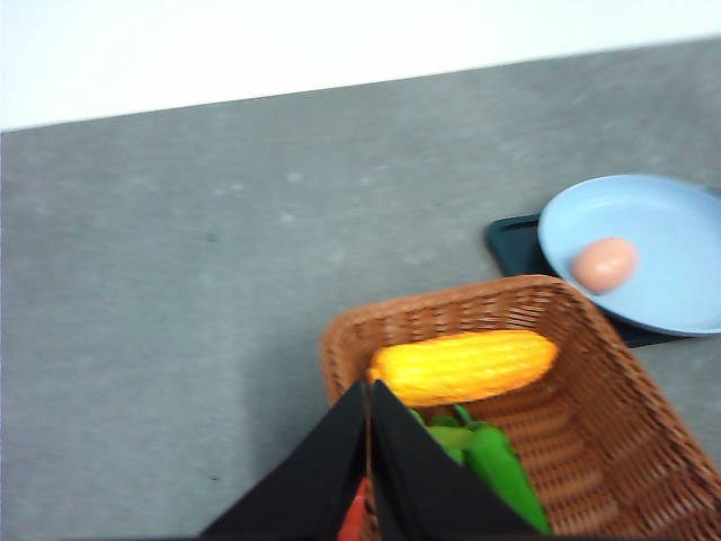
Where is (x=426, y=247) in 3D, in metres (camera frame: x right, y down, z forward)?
(0.051, -0.022, 0.509)

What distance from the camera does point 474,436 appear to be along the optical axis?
310mm

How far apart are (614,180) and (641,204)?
37 millimetres

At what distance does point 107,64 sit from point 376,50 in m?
0.35

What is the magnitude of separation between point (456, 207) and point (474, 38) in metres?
0.35

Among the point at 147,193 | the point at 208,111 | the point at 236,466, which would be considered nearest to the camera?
the point at 236,466

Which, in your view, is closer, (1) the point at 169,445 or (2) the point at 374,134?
(1) the point at 169,445

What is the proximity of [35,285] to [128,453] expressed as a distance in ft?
0.70

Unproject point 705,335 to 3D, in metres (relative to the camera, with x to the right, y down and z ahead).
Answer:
(0.258, 0.051, 0.402)

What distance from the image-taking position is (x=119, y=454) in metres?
0.36

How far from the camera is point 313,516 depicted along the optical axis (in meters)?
0.07

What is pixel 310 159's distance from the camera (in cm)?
62.0

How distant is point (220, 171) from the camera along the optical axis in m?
0.60

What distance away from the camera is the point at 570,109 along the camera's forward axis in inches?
27.66

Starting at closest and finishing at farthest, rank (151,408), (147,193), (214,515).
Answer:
(214,515)
(151,408)
(147,193)

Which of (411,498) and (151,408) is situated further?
(151,408)

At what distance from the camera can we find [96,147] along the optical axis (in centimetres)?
64.3

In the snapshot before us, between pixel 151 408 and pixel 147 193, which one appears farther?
pixel 147 193

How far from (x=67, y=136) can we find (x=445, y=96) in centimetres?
50.7

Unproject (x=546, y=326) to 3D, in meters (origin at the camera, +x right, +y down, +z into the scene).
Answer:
(0.131, 0.043, 0.391)

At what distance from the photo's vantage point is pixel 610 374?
1.130ft

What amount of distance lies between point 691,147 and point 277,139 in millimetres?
516

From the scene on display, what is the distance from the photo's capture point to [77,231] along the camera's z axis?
528 mm
